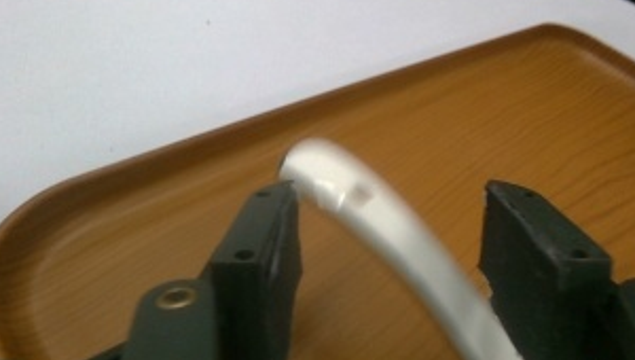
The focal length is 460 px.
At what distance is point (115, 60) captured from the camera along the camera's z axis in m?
0.203

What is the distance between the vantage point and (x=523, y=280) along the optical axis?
80 mm

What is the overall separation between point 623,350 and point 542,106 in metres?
0.223

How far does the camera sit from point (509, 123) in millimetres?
232

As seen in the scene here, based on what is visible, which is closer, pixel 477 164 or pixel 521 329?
pixel 521 329

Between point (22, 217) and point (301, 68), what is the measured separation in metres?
0.143

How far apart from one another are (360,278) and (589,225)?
11.1cm

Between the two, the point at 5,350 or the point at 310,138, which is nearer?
the point at 5,350

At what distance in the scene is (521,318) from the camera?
80 millimetres

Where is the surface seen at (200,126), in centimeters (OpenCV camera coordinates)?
(-4.6, -2.1, 18.6)

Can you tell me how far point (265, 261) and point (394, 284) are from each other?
8.4 centimetres

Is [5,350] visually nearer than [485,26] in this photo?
Yes

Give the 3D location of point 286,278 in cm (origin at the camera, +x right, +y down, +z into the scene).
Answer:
(-0.6, 1.8, 8.5)

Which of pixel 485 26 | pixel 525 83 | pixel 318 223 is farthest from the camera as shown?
pixel 485 26

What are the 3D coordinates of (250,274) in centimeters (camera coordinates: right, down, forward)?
(-1.0, 1.4, 6.9)

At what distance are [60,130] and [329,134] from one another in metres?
0.099

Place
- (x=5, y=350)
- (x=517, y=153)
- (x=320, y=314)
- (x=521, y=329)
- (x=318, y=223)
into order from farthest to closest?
(x=517, y=153) > (x=318, y=223) > (x=320, y=314) > (x=5, y=350) > (x=521, y=329)

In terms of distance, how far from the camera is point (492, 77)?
264mm

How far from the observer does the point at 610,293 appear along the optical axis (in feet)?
0.215

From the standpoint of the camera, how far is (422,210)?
172 mm

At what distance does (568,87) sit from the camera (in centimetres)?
27.9

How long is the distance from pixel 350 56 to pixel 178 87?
97 millimetres

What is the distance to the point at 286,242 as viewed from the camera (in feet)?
0.281
